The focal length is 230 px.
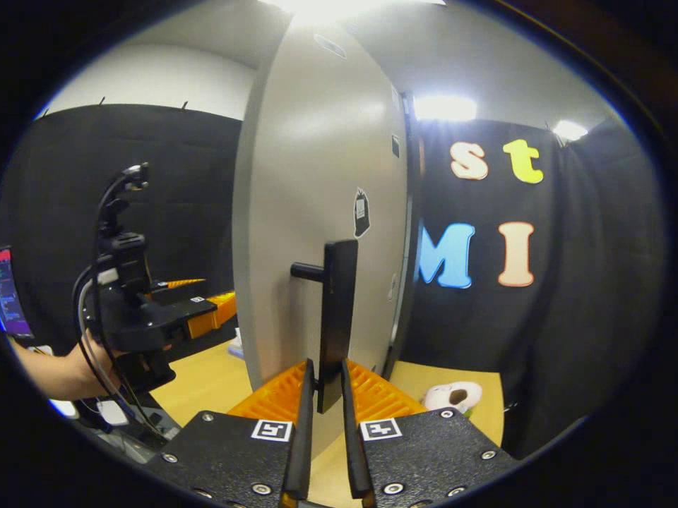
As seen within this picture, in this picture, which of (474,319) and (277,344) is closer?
(277,344)

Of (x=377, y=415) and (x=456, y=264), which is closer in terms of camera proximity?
(x=377, y=415)

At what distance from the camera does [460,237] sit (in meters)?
0.840

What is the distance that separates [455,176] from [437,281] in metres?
0.531

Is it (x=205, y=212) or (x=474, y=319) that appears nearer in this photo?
(x=474, y=319)

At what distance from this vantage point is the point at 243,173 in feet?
0.287

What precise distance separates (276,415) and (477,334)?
3.226 feet

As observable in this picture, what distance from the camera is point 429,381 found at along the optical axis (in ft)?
2.088

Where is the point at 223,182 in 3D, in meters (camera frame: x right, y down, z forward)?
(-0.625, -0.452, 1.068)

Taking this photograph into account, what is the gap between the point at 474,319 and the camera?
0.784 m

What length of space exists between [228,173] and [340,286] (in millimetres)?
1262

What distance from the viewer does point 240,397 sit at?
0.504 m

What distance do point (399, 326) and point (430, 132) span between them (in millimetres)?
1041

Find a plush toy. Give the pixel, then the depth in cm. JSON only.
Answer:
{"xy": [455, 395], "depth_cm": 45.0}

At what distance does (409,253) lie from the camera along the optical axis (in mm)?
402

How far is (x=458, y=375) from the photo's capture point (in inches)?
25.78

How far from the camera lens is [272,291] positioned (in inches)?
4.22

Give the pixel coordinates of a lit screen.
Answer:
(6, 293)

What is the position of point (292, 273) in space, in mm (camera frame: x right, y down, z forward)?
(-24, 12, 117)
